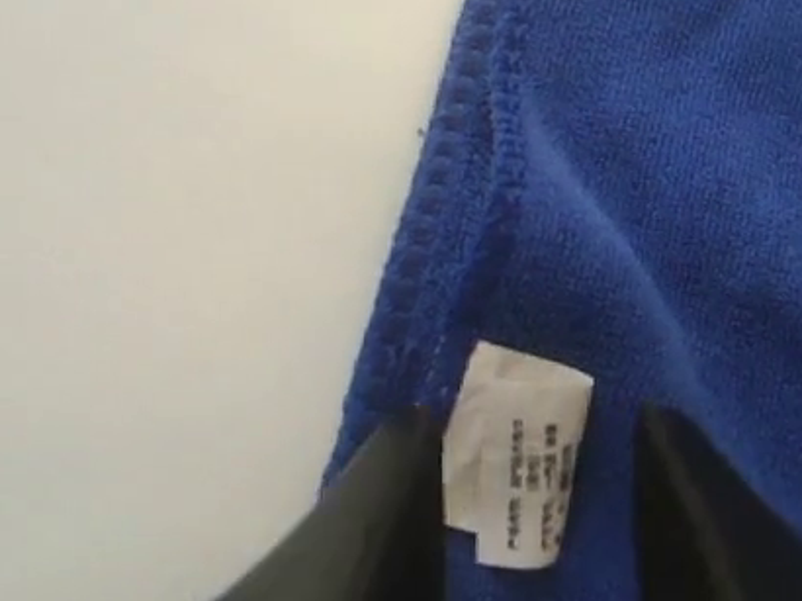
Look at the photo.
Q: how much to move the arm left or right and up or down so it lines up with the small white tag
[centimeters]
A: 0.2 centimetres to the left, then 0.4 centimetres up
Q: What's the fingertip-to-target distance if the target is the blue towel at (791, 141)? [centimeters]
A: around 6.7 centimetres
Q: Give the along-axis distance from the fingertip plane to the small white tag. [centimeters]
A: around 0.9 centimetres
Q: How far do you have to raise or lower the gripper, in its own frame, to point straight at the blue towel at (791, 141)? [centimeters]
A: 3.1 centimetres up
